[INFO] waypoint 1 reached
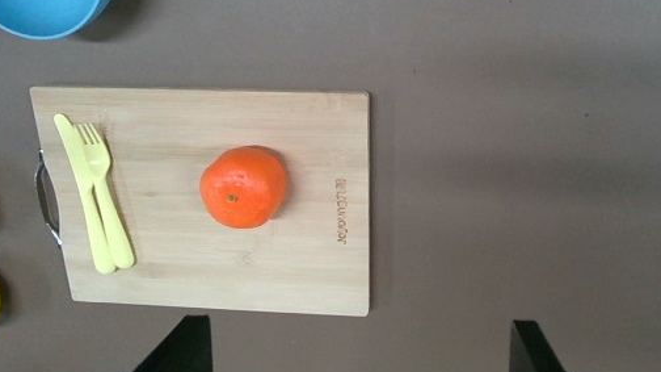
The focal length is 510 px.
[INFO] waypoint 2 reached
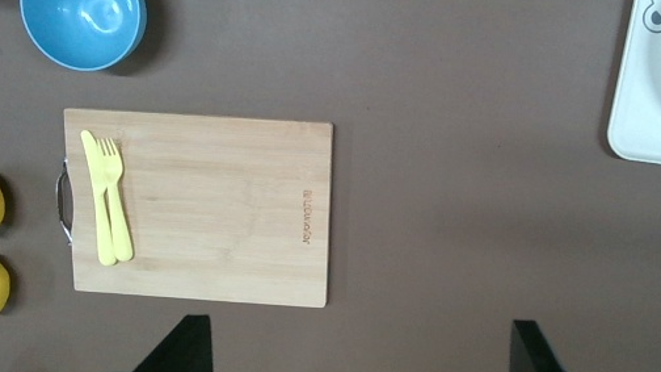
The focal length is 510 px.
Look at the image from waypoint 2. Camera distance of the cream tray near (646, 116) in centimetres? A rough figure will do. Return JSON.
{"answer_cm": 62}
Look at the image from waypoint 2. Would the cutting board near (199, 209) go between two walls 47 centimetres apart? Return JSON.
{"answer": true}
